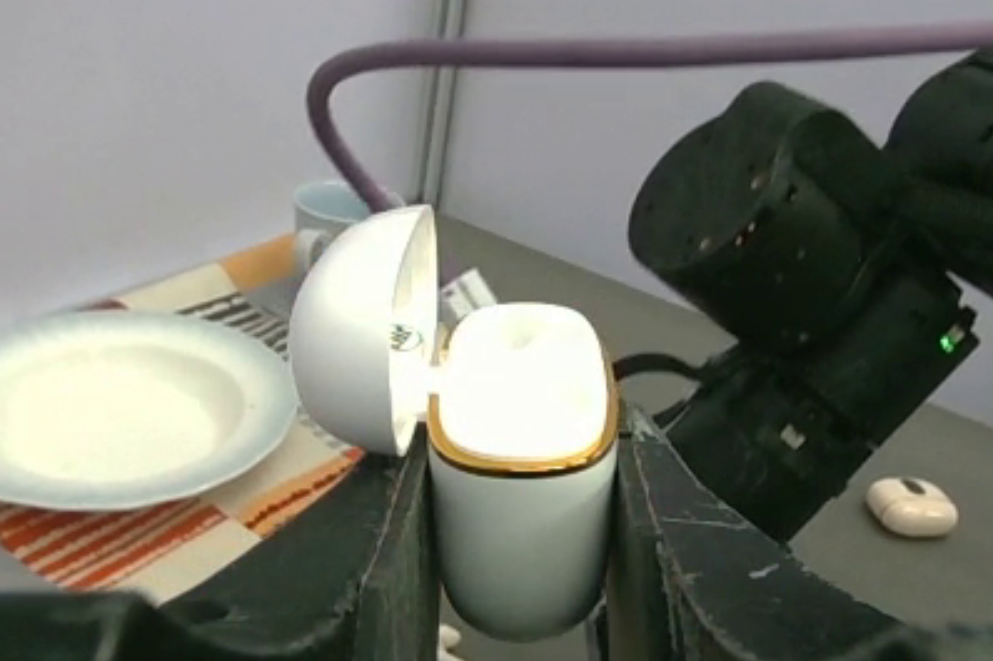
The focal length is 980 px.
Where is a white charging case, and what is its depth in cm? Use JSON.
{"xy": [515, 395], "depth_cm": 12.0}
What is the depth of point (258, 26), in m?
0.822
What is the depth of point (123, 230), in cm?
77.6
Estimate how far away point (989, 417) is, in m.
0.863
